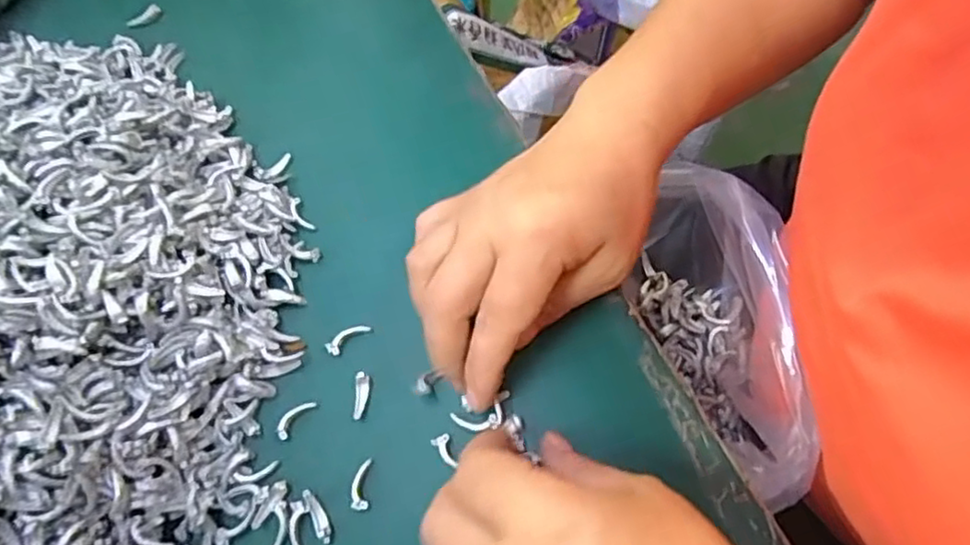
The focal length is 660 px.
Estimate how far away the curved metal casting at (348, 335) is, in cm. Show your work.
Opposite edges: (329, 354), (369, 325)
Physical size ≈ 2.2 cm
Apparent size = sqrt((369 - 329)^2 + (354 - 325)^2) = 49 px
Depth = focal length * physical size / apparent size = 660 * 2.2 / 49 = 29.6 cm
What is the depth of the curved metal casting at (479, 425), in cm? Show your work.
Opposite edges: (450, 418), (500, 420)
Physical size ≈ 2.1 cm
Apparent size = sqrt((500 - 450)^2 + (420 - 418)^2) = 50 px
Depth = focal length * physical size / apparent size = 660 * 2.1 / 50 = 27.7 cm
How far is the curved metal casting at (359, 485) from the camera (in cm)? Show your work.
Opposite edges: (365, 459), (361, 512)
Physical size ≈ 2.2 cm
Apparent size = sqrt((365 - 361)^2 + (512 - 459)^2) = 53 px
Depth = focal length * physical size / apparent size = 660 * 2.2 / 53 = 27.4 cm
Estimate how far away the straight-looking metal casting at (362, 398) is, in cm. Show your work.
Opposite edges: (364, 372), (361, 420)
Physical size ≈ 2.2 cm
Apparent size = sqrt((364 - 361)^2 + (420 - 372)^2) = 48 px
Depth = focal length * physical size / apparent size = 660 * 2.2 / 48 = 30.3 cm
